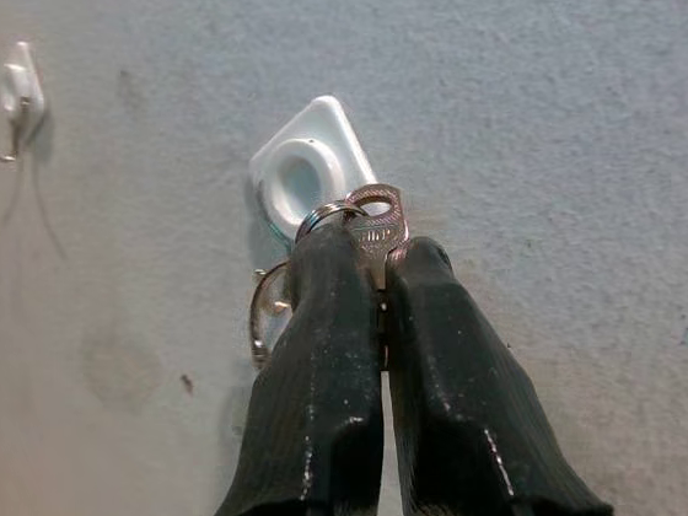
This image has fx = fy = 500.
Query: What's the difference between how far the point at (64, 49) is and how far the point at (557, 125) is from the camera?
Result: My estimate is 13.1 centimeters.
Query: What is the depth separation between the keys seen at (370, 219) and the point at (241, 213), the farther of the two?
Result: 5.3 centimeters.
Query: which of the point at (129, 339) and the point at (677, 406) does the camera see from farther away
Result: The point at (129, 339) is the farther one.
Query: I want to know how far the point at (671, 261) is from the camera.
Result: Depth: 10.1 centimeters.
